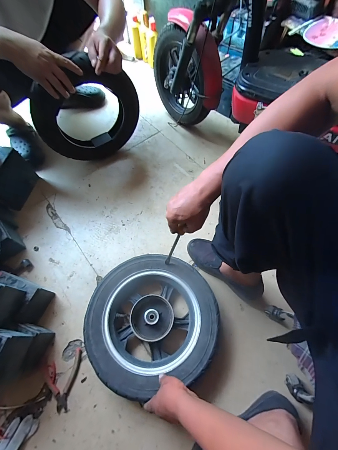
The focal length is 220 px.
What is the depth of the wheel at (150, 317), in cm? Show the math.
Edges: (143, 254), (143, 403)
Real size ≈ 42.7 cm
Size in the image = 403 - 254 = 149 px
Depth = focal length · real size / size in the image = 220 · 42.7 / 149 = 63.0 cm
